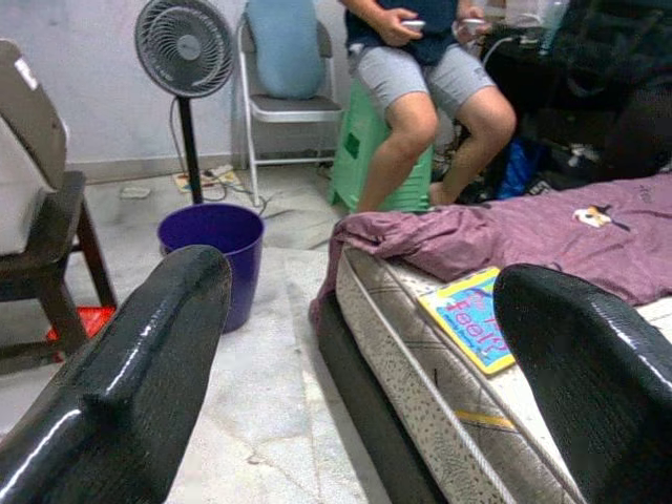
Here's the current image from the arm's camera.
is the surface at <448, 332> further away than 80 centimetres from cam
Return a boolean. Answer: False
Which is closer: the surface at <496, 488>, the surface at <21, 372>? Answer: The surface at <496, 488>.
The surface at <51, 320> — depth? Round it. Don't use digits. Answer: Seventy-six centimetres.
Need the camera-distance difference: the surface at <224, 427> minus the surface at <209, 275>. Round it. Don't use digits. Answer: Eighty-three centimetres.
